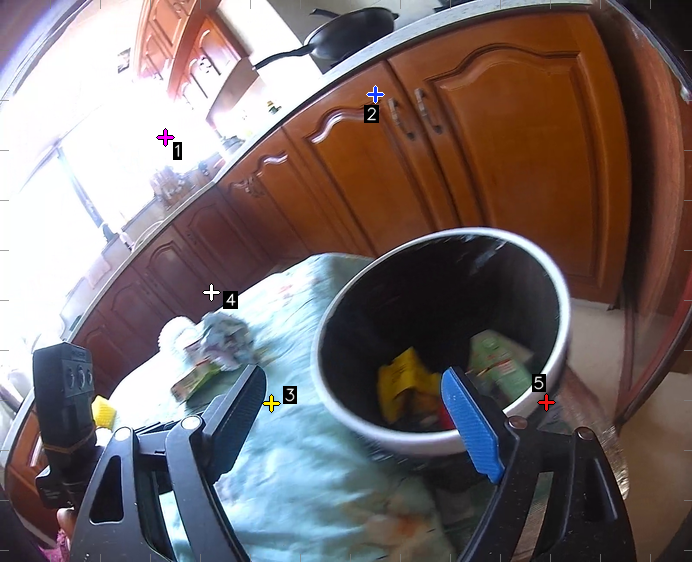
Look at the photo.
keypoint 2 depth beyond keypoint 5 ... 360 mm.
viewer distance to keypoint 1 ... 1493 mm.
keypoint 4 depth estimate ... 1496 mm.
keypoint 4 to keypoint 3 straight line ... 1506 mm.
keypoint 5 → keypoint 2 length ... 642 mm.
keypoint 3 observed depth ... 223 mm.
